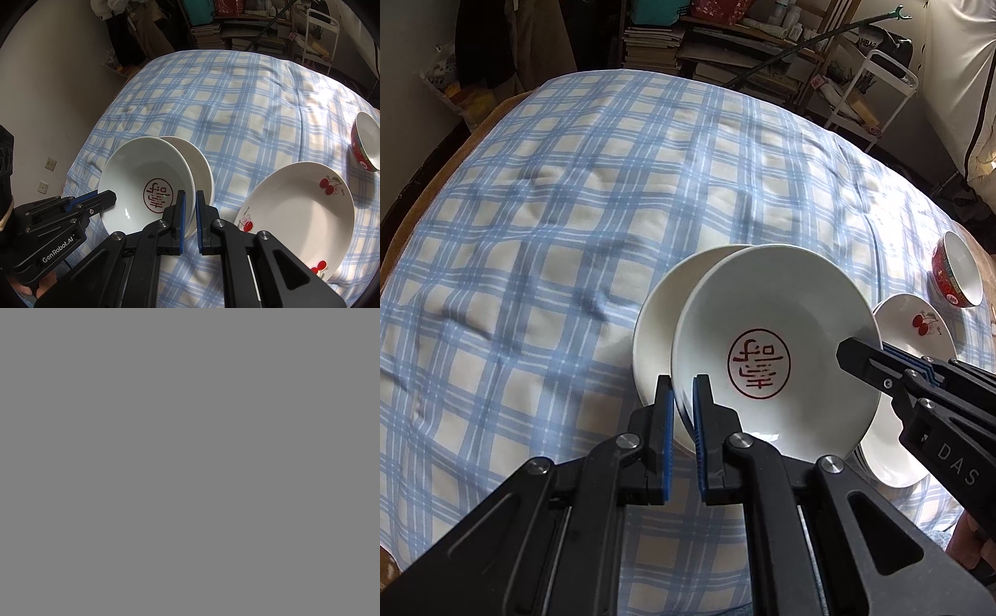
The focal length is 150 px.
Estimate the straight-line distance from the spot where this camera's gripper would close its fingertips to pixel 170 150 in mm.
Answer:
47

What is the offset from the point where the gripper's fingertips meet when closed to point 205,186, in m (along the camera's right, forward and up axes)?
(0.015, 0.020, 0.007)

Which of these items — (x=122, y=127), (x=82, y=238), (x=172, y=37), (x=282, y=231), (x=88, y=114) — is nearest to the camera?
(x=82, y=238)

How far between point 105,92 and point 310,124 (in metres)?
1.274

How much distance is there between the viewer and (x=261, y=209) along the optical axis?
0.516 feet

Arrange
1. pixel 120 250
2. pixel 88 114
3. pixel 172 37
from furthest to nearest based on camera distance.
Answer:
pixel 88 114 → pixel 172 37 → pixel 120 250

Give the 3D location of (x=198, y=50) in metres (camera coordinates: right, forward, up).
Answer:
(0.029, 0.385, 0.347)

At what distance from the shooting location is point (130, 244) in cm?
6.5

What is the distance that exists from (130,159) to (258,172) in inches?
6.61

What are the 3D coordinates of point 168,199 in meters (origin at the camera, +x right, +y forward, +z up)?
(-0.023, 0.157, -0.047)

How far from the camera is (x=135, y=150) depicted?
15.3cm

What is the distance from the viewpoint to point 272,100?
8.71 inches

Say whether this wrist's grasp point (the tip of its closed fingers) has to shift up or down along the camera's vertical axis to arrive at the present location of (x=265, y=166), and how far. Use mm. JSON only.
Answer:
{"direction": "up", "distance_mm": 24}

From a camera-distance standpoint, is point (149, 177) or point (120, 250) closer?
point (120, 250)

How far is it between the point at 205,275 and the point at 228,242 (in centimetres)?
15.3

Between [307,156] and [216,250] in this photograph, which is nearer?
[216,250]

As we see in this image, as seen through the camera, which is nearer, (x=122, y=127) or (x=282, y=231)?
(x=282, y=231)

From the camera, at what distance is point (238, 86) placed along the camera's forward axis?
26.0 cm

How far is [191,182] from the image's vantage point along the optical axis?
0.358 feet

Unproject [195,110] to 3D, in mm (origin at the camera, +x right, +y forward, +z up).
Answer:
(10, 257, 85)

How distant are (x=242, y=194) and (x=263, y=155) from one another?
2.50 inches

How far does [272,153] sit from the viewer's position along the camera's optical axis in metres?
0.192

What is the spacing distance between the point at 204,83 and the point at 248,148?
18.0cm

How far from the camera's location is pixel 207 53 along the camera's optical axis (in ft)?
1.166

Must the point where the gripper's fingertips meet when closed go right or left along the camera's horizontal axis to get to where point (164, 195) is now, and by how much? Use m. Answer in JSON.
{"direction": "left", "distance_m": 0.029}

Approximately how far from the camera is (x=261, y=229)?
153 millimetres

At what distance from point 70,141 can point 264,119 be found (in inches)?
47.43
